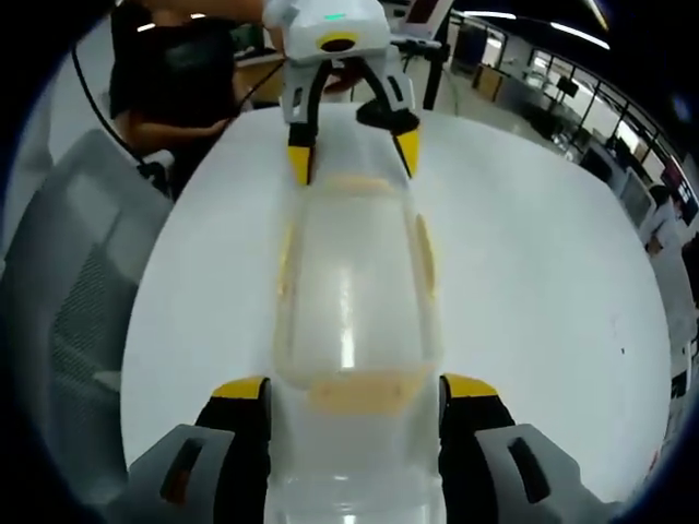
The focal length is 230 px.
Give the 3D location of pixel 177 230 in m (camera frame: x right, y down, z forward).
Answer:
(-0.188, -0.040, 0.194)

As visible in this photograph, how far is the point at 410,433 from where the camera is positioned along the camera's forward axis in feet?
0.391

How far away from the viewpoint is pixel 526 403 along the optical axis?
123 mm

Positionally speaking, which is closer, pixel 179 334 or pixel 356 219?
pixel 179 334

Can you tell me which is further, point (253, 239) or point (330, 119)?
point (330, 119)

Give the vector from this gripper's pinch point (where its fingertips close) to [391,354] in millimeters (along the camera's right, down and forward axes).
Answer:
(15, 3, 19)

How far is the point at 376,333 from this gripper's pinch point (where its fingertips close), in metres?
0.028

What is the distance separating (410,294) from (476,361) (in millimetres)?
75

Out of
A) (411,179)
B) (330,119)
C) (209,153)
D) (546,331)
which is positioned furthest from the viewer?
(330,119)

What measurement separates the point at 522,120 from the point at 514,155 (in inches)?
180.27

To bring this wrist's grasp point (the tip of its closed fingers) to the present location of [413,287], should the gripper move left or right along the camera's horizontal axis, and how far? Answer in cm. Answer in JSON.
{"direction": "right", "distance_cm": 3.5}

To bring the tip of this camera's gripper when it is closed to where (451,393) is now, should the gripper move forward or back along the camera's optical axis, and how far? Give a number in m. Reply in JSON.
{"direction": "back", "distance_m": 0.045}

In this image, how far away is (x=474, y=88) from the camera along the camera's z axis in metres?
3.277

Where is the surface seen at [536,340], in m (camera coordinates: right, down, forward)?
(0.164, 0.064, 0.151)

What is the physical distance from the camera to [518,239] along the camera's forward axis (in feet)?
0.679

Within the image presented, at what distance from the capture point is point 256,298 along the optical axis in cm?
16.3

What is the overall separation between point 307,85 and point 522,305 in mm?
275

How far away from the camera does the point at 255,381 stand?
9.6cm

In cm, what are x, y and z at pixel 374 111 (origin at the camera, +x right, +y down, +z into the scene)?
(3.3, -23.8, 29.3)

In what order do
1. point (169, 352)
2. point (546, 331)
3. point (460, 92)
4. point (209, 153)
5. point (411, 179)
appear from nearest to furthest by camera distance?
point (169, 352), point (546, 331), point (411, 179), point (209, 153), point (460, 92)

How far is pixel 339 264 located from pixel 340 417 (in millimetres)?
112

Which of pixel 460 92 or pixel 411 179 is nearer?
pixel 411 179

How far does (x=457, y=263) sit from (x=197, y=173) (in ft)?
1.095

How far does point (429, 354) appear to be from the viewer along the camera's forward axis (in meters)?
0.147

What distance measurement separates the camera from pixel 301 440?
115mm

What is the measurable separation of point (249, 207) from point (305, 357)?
6.08 inches

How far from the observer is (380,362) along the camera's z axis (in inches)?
5.62
